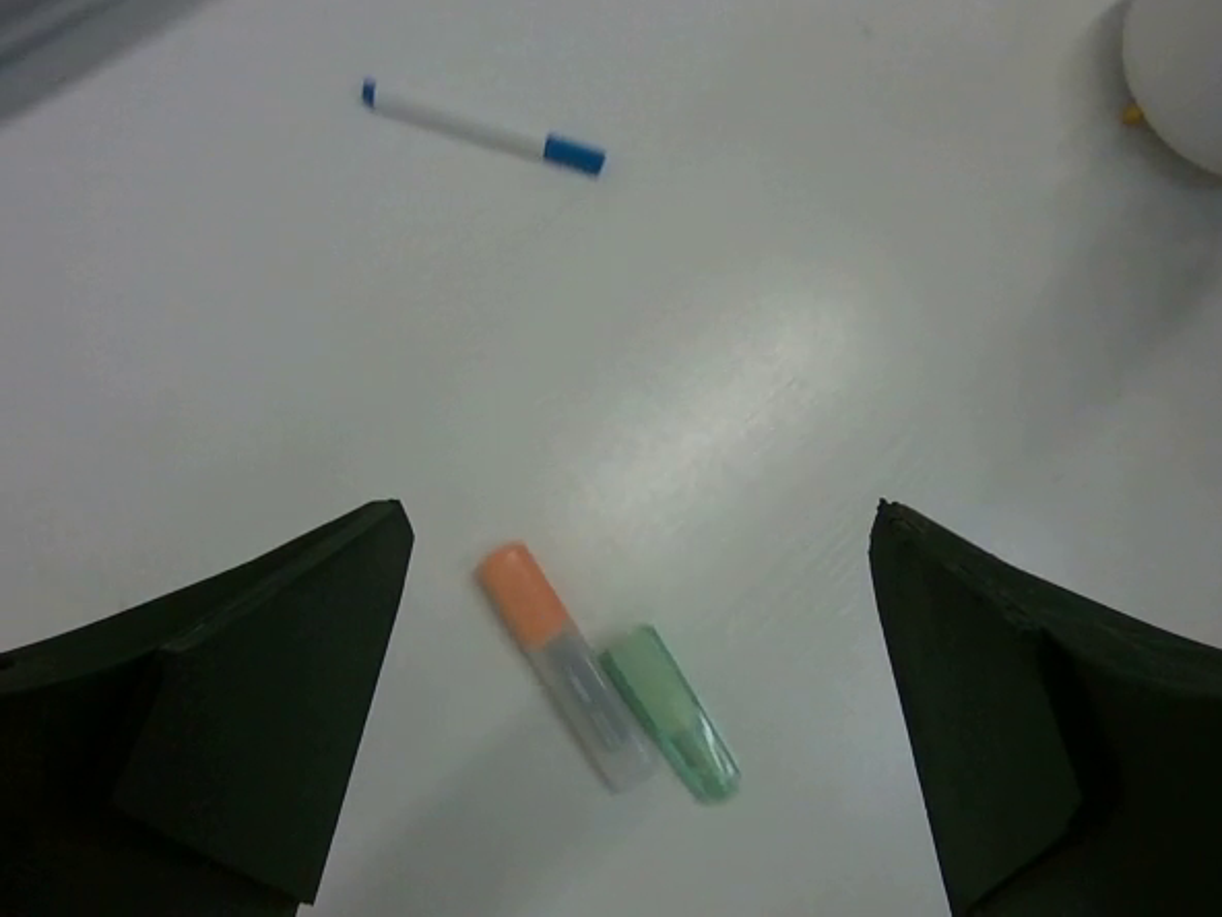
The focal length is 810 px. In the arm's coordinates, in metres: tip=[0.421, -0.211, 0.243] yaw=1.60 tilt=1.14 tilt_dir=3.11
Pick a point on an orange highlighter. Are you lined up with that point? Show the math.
Orange highlighter: at (554, 659)
Spot straight below the gripper: (584, 596)
Error right in the picture ≈ -0.013 m
Error up in the picture ≈ -0.028 m
Picture right, in the arm's axes = (cos(yaw), sin(yaw)) = (cos(1.60), sin(1.60)) = (-0.029, 1.000)
Picture up, in the arm's axes = (-sin(yaw), cos(yaw)) = (-1.000, -0.029)
Move = error right × picture right + error up × picture up = -0.013 × (-0.029, 1.000) + (-0.028) × (-1.000, -0.029) = (0.028, -0.012) m
Target = tip + move = (0.421, -0.211) + (0.028, -0.012) = (0.449, -0.223) m
Distance to move = √(0.028² + (-0.012)²) = 0.030 m
Lined up (within 0.02 m)? 0.030 ≥ 0.02, so no
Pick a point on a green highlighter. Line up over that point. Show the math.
Green highlighter: at (673, 711)
Spot straight below the gripper: (584, 596)
Error right in the picture ≈ 0.041 m
Error up in the picture ≈ -0.050 m
Picture right, in the arm's axes = (cos(yaw), sin(yaw)) = (cos(1.60), sin(1.60)) = (-0.029, 1.000)
Picture up, in the arm's axes = (-sin(yaw), cos(yaw)) = (-1.000, -0.029)
Move = error right × picture right + error up × picture up = 0.041 × (-0.029, 1.000) + (-0.050) × (-1.000, -0.029) = (0.049, 0.042) m
Target = tip + move = (0.421, -0.211) + (0.049, 0.042) = (0.470, -0.169) m
Distance to move = √(0.049² + 0.042²) = 0.065 m
Lined up to begin with (within 0.02 m)? 0.065 ≥ 0.02, so no
